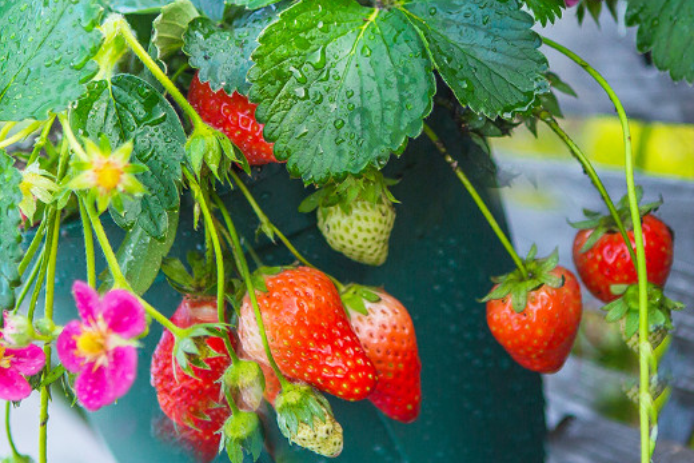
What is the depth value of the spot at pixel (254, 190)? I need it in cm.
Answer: 34.7 centimeters.
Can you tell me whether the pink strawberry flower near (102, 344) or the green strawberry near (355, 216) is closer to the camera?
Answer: The pink strawberry flower.
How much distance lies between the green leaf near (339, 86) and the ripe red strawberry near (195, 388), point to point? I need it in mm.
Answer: 96 millimeters.
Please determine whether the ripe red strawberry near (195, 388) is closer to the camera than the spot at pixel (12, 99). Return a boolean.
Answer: False
